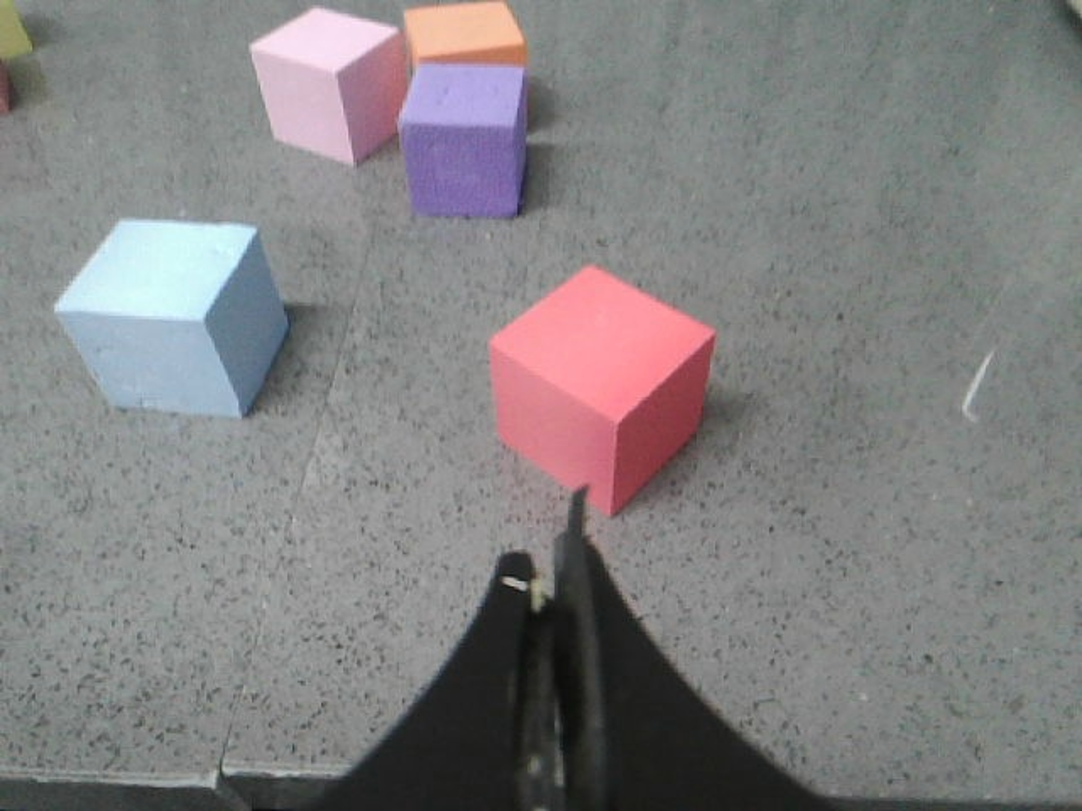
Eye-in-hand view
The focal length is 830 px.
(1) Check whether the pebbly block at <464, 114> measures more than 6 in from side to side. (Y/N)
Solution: N
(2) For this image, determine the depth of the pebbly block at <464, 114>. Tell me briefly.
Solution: Maybe 16.6 in.
